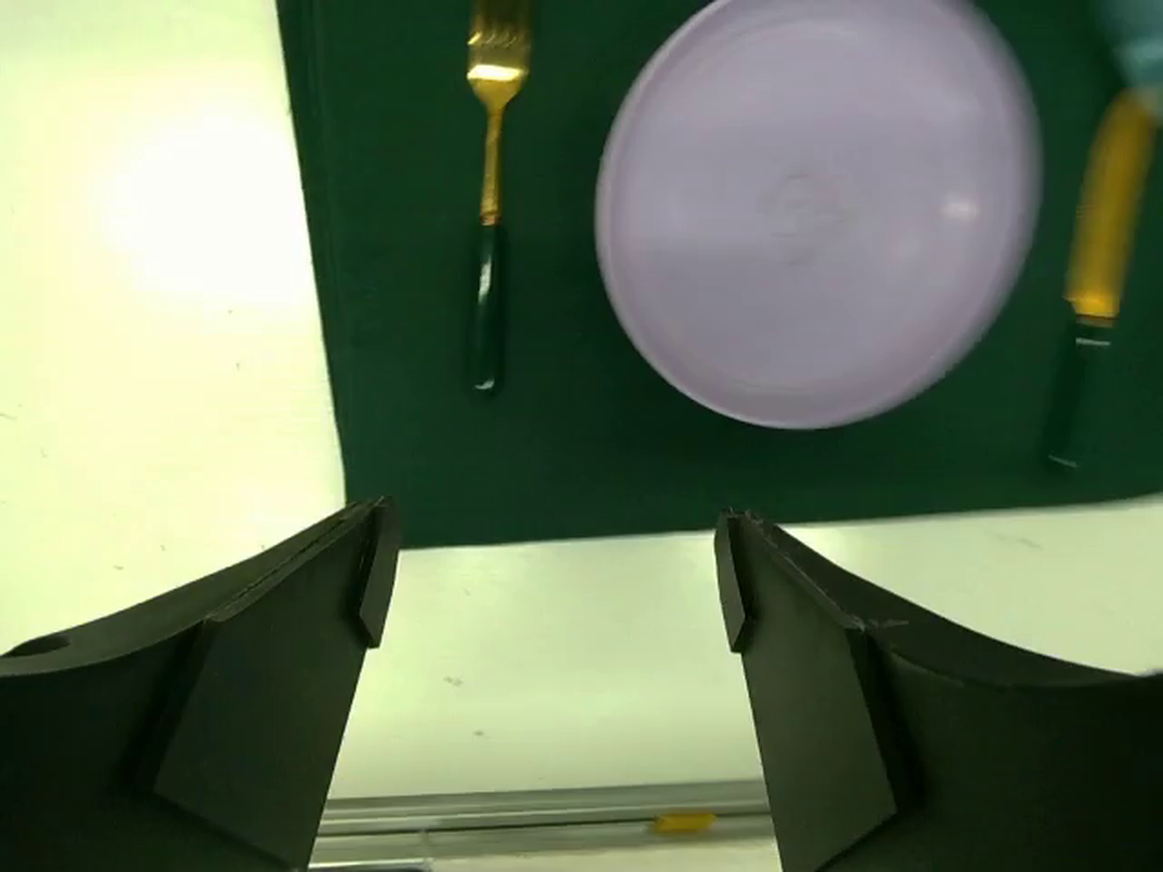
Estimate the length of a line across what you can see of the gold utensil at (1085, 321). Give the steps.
Actual span ≈ 18.5 cm
Opposite edges: (1055, 463), (1135, 92)
Span in pixels = √((1135 - 1055)² + (463 - 92)²) = 380 px
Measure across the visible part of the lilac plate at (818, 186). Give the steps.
Actual span ≈ 20.4 cm
Opposite edges: (596, 214), (1034, 214)
Span in pixels = 1034 - 596 = 438 px
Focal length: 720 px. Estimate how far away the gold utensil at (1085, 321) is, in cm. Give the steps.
Distance from the camera = focal length × actual span / span in pixels = 720 × 18.5 / 380 = 35.1 cm
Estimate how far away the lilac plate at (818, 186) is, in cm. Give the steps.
Distance from the camera = focal length × actual span / span in pixels = 720 × 20.4 / 438 = 33.5 cm
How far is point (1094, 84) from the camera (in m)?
0.328
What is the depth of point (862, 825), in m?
0.078
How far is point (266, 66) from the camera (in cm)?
30.4
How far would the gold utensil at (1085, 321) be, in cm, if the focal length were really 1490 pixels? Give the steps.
Distance from the camera = focal length × actual span / span in pixels = 1490 × 18.5 / 380 = 72.5 cm
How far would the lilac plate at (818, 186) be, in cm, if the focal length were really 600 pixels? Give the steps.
Distance from the camera = focal length × actual span / span in pixels = 600 × 20.4 / 438 = 27.9 cm
